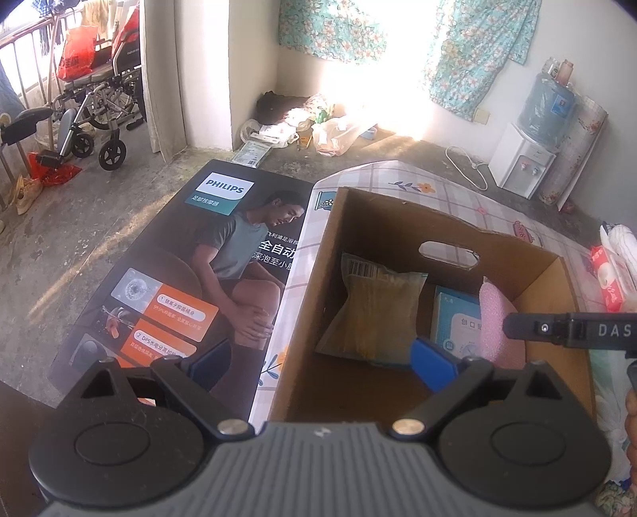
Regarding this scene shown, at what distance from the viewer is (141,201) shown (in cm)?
107.2

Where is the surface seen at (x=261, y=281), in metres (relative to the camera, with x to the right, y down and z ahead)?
(-0.086, 0.014, 0.407)

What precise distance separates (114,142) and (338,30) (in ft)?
4.203

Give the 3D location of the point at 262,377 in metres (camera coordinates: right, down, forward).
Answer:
(-0.069, 0.121, 0.320)

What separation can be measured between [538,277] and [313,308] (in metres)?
0.297

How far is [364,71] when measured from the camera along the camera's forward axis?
1392 millimetres

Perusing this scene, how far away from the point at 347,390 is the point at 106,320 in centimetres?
33.5

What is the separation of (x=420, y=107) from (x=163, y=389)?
6.007ft

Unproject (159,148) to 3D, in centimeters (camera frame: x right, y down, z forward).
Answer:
(-83.3, -62.2, 125.9)

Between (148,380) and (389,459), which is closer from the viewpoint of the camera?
(389,459)

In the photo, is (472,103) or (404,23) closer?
(404,23)

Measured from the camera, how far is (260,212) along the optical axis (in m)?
0.487

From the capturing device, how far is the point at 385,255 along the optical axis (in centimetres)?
35.0

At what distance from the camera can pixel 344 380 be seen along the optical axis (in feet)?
0.965

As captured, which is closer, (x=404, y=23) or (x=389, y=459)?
(x=389, y=459)

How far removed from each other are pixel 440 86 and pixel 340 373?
167.4 centimetres

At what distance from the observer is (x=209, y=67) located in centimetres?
101.7

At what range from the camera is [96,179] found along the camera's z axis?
3.733 feet

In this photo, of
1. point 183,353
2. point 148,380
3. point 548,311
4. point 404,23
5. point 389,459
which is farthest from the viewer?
point 404,23

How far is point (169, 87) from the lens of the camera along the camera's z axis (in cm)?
104.4

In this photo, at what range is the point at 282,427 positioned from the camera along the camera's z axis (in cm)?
6.1

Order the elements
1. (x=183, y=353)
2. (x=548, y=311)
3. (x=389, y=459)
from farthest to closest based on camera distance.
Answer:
1. (x=183, y=353)
2. (x=548, y=311)
3. (x=389, y=459)

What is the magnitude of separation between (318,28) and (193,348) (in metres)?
1.639
